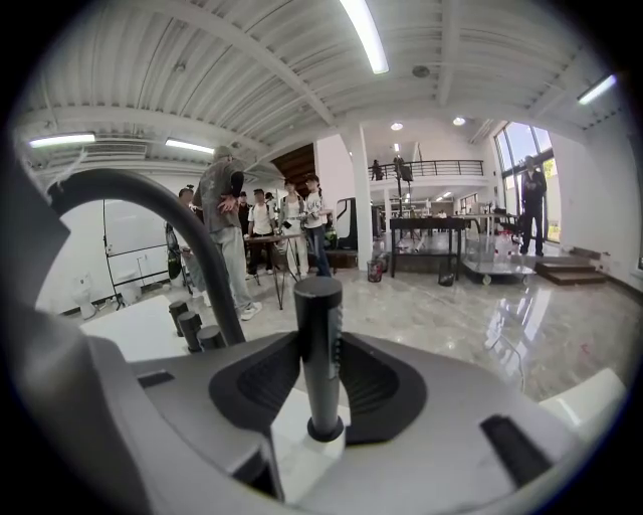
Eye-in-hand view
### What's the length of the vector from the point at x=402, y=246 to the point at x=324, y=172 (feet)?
7.0

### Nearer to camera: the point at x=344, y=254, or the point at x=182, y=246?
point at x=182, y=246

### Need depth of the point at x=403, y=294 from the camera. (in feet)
5.3

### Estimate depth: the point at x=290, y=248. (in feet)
8.3

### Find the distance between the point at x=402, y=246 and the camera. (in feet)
7.1

